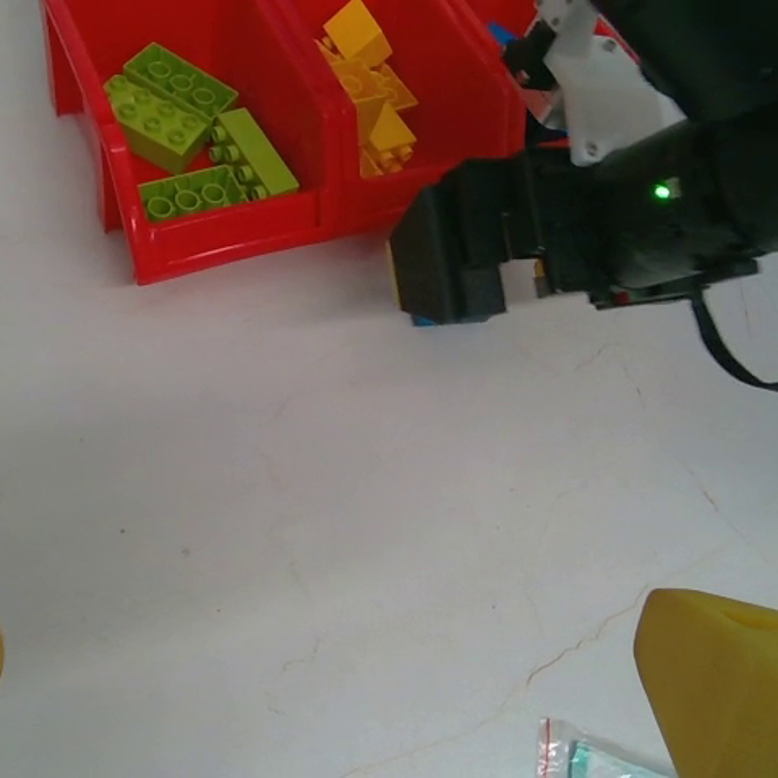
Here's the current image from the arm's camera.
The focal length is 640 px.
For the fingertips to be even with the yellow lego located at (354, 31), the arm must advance 41.3 cm.
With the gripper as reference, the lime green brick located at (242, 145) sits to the left.
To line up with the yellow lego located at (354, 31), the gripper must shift right.
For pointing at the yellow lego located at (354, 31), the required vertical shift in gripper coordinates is up.
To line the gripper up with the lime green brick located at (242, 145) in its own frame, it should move 4.0 cm left and 4.0 cm up.
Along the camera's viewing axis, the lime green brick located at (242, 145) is 35.7 cm out.
